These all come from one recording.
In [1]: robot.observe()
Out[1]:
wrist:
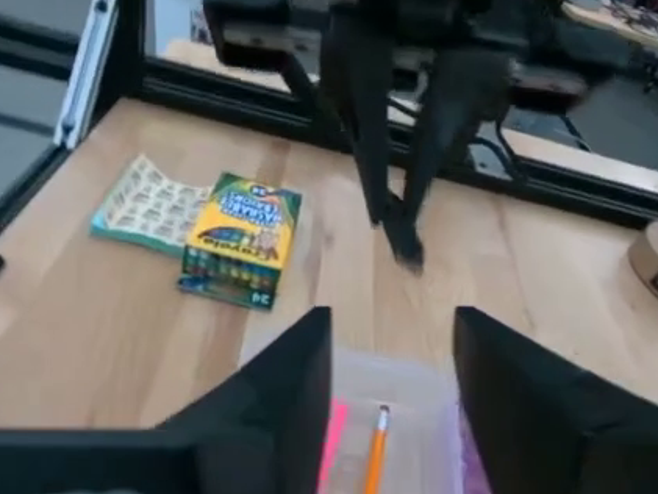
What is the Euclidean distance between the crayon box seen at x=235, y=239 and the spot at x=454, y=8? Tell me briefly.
About 226mm apart.
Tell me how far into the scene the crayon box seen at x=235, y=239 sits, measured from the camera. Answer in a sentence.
I'd say 377mm.
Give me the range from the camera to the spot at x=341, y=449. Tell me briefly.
About 304mm from the camera.
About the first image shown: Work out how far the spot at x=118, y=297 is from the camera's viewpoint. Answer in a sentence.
I'd estimate 348mm.
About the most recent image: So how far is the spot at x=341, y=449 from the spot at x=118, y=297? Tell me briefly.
Around 179mm, point to point.
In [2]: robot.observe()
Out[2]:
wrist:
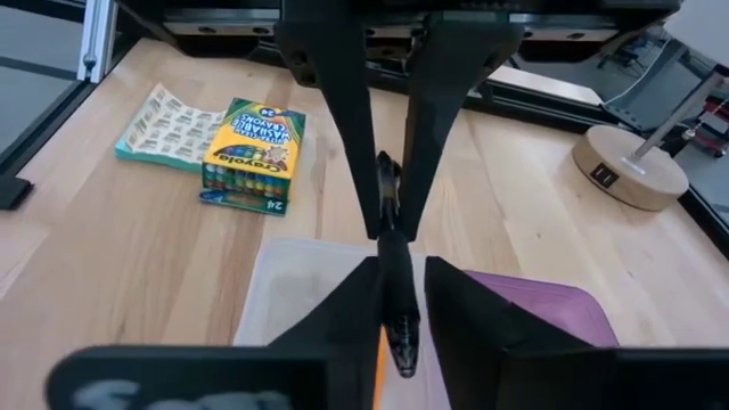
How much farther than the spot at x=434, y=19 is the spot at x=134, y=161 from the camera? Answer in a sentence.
The spot at x=134, y=161 sits 179mm further back.
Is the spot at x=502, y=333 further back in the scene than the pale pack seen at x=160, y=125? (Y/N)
N
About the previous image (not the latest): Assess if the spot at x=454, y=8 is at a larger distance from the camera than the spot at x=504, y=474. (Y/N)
Y
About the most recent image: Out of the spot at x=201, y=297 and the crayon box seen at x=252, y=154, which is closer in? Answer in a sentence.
The closer one is the spot at x=201, y=297.
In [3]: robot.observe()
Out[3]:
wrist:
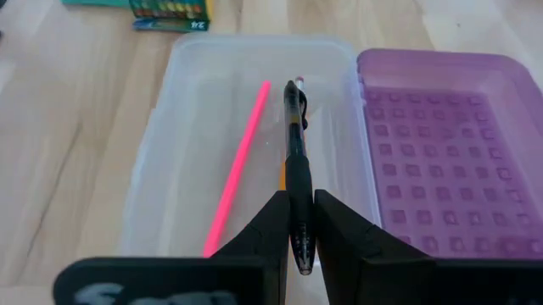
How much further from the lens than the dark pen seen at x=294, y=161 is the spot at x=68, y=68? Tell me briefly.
Something like 117mm.
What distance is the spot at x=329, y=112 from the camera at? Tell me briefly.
216mm, roughly.
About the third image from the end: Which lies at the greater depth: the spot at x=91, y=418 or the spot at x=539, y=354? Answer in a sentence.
The spot at x=91, y=418 is the farther one.
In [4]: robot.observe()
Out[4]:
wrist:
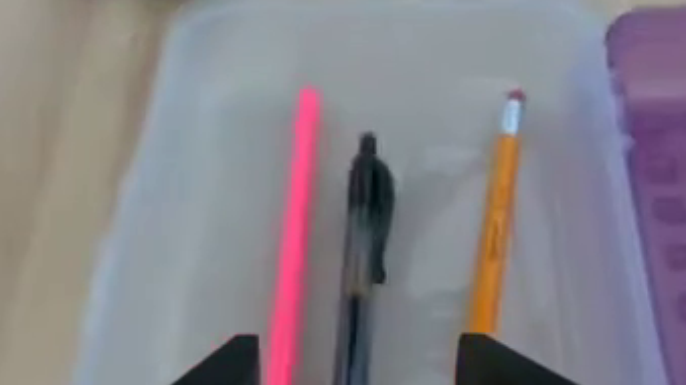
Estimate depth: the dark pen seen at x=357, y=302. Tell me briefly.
Around 188mm.
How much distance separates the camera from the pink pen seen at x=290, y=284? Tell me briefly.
193mm.
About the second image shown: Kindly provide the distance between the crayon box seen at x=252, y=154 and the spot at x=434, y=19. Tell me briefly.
Just about 220mm.
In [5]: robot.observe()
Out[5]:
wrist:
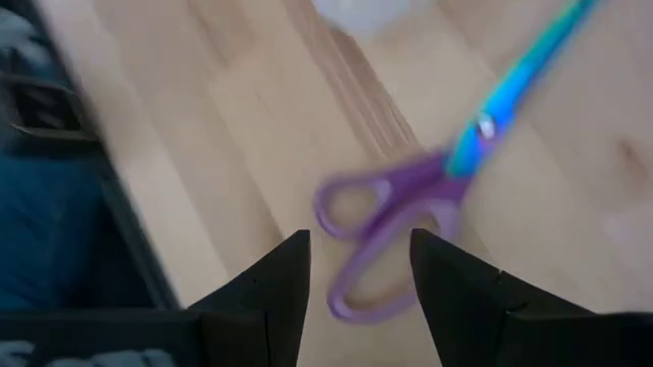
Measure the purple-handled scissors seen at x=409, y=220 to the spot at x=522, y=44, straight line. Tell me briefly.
Roughly 101mm in a straight line.
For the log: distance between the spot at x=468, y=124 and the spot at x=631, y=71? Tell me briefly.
Close to 69mm.
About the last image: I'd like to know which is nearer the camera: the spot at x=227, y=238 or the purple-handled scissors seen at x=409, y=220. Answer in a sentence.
The purple-handled scissors seen at x=409, y=220 sit closer.
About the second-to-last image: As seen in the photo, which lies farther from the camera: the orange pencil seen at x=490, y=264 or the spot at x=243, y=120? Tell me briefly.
Probably the spot at x=243, y=120.
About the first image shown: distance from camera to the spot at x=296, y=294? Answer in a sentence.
That's 390mm.
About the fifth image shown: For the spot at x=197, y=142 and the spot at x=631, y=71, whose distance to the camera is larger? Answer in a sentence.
It's the spot at x=197, y=142.
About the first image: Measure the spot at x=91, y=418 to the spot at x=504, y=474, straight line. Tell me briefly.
Looks like 266mm.
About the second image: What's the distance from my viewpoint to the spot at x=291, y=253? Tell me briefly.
258mm or so.
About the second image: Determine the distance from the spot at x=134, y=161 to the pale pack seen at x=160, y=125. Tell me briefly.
Approximately 40mm.
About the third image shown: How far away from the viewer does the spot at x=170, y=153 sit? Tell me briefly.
189mm.
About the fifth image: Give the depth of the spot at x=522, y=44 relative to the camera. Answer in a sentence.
The spot at x=522, y=44 sits about 157mm away.
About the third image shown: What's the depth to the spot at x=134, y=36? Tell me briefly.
Looks like 254mm.
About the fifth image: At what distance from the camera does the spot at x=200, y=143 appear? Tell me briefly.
Close to 216mm.
